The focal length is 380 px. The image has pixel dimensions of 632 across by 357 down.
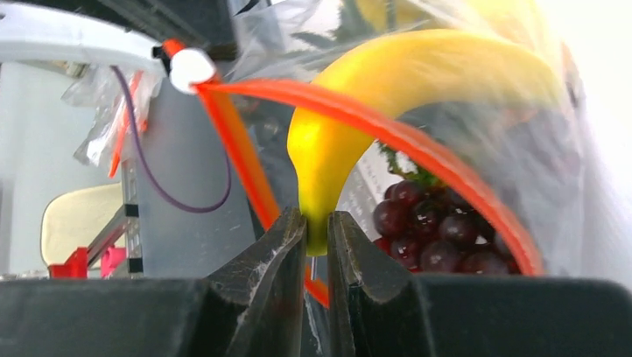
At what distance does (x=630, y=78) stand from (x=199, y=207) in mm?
574

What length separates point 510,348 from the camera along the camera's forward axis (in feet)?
0.096

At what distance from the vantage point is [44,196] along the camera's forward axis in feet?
7.174

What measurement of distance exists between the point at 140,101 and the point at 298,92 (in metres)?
0.817

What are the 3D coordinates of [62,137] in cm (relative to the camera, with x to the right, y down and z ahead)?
(-159.3, -25.7, 238.0)

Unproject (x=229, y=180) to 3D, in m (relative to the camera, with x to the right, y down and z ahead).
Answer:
(-0.130, 0.003, 0.573)

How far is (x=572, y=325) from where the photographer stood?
0.030 metres

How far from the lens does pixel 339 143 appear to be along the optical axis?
0.132 m

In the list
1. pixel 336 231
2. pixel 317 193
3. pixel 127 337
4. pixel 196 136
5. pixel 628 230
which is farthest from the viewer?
pixel 196 136

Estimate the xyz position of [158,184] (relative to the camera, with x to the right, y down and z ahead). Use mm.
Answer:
(-313, 11, 758)

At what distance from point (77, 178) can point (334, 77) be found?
2.641 m

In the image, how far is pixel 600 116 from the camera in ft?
0.826

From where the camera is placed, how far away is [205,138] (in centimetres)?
64.4

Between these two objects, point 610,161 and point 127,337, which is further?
point 610,161

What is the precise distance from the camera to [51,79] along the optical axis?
2.494 m

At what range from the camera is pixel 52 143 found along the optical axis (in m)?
2.336

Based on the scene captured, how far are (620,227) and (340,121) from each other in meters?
0.225

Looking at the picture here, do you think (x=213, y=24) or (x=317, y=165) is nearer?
(x=317, y=165)

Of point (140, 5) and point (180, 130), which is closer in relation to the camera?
point (140, 5)

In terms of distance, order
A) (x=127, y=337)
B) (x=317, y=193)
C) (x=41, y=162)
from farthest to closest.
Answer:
(x=41, y=162) → (x=317, y=193) → (x=127, y=337)

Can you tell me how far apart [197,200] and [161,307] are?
25.09 inches

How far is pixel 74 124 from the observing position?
245.8cm

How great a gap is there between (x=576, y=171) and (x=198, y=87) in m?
0.240
